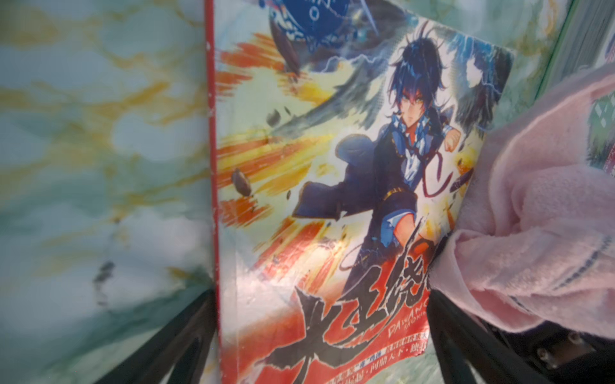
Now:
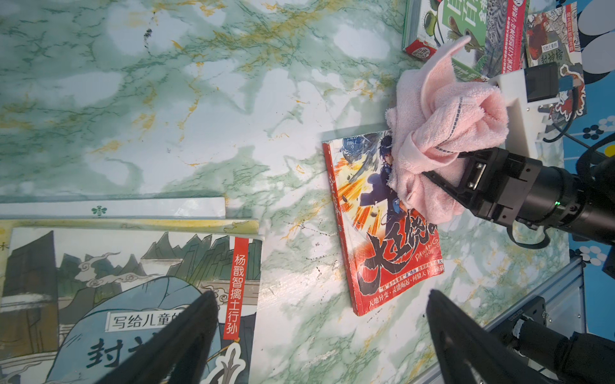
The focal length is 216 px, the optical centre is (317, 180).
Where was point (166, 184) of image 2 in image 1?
out of view
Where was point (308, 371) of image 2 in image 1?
out of view
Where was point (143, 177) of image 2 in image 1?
out of view
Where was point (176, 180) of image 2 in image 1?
out of view
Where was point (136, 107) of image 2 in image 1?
out of view
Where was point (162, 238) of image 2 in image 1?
out of view
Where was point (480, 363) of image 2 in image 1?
on the gripper
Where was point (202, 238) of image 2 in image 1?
out of view
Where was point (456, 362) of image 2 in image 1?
on the gripper
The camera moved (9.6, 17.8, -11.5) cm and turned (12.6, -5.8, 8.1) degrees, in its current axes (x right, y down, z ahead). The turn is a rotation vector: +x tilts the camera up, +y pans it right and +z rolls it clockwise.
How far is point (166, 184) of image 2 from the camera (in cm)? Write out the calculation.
Same point in image 1: out of view, so can't triangulate
Depth ≈ 19.3 cm
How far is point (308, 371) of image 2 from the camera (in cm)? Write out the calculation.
Same point in image 1: out of view, so can't triangulate
Depth ≈ 25.2 cm
